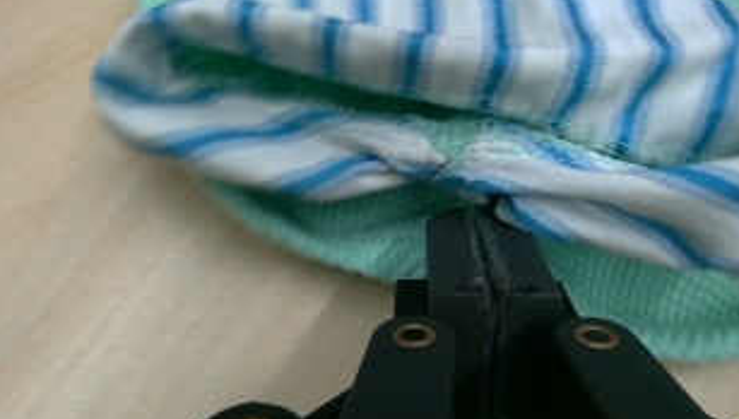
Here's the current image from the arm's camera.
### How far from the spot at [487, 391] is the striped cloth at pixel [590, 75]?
The actual distance between the striped cloth at pixel [590, 75] and the spot at [487, 391] is close to 0.054 m.

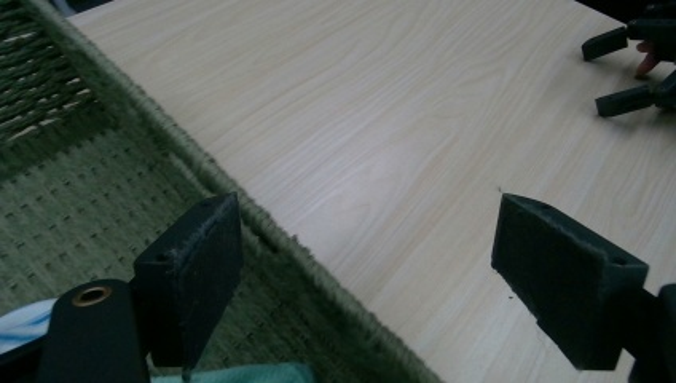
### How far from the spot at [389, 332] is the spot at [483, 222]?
The actual distance between the spot at [483, 222] and the spot at [389, 332] is close to 0.192 m.

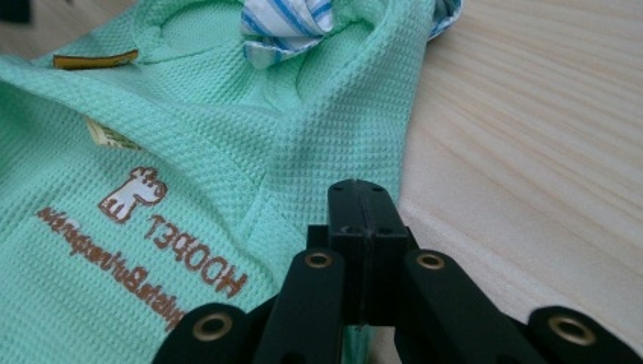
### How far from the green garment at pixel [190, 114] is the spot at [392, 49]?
The actual distance between the spot at [392, 49] and the green garment at pixel [190, 114] is close to 0.067 m.

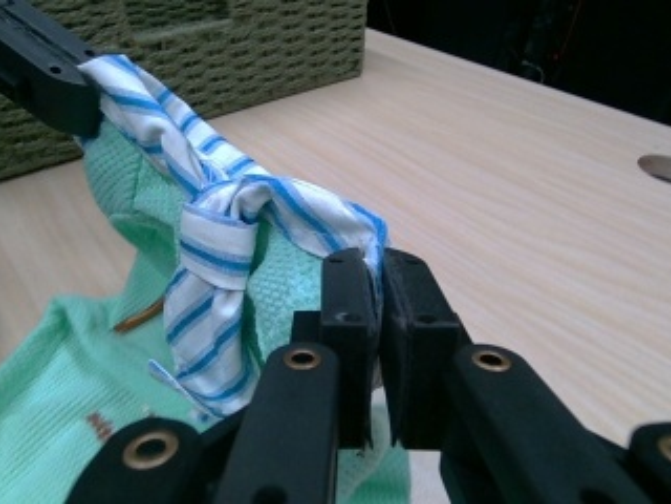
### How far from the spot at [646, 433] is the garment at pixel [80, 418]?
The actual distance between the garment at pixel [80, 418] and the spot at [646, 433] is close to 0.189 m.

